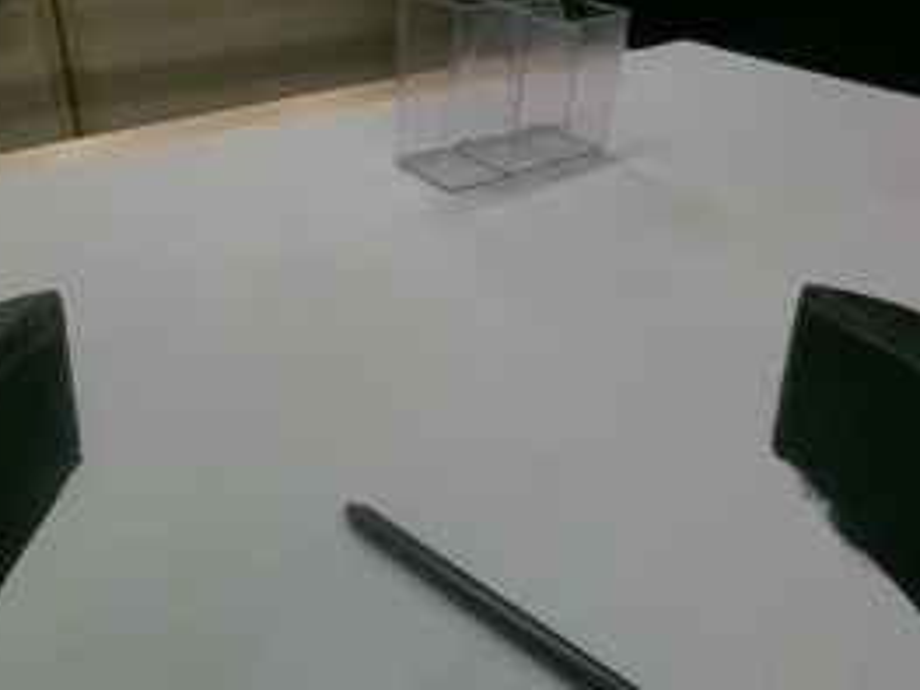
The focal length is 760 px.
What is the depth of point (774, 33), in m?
1.15
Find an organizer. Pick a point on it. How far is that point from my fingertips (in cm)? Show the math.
Where the fingertips would meet: at (416, 320), depth ≈ 11.4 cm
Organizer: at (505, 43), depth ≈ 39.4 cm
Forward = object depth - fingertip depth = 39.4 - 11.4 = 28.0 cm
Right of the fingertips ≈ 7.0 cm
Down from the fingertips ≈ -12.5 cm
Straight-line distance = √(forward² + right² + down²) = √(28.0² + 7.0² + (-12.5)²) = 31.5 cm
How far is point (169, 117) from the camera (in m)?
1.66
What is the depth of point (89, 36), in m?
1.49
